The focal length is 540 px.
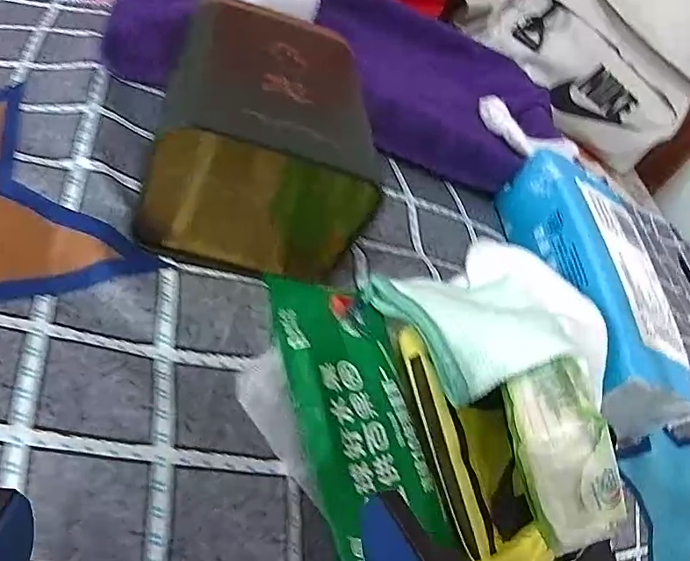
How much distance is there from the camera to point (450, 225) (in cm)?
30.6

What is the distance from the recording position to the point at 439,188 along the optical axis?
32.6 centimetres

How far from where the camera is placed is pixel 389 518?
0.329 feet

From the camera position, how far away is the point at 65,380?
146 millimetres

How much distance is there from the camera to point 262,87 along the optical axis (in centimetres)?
18.5

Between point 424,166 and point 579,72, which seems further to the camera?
point 579,72

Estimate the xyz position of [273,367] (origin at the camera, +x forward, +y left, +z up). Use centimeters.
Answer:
(18.6, 2.5, -3.0)

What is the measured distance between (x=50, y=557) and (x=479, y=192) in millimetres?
319

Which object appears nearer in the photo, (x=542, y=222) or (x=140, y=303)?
(x=140, y=303)

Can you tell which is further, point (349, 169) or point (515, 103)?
point (515, 103)

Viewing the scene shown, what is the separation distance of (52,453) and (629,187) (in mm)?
684

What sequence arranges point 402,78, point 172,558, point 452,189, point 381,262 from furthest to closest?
point 402,78, point 452,189, point 381,262, point 172,558

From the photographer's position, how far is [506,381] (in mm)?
166

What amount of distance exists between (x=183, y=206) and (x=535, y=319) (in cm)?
13.2

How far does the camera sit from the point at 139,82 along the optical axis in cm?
25.0

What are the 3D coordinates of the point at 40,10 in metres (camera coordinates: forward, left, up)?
(0.261, 0.168, 0.172)

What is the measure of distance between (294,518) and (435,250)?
6.66 inches

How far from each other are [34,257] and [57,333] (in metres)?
0.033

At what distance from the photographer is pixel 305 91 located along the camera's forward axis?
7.72 inches

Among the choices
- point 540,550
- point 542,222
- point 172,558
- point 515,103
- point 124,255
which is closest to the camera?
point 172,558

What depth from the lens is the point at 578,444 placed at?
0.157 m

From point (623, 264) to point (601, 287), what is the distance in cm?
3.7

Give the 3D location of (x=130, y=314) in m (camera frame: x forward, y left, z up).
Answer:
(0.173, 0.073, -0.011)
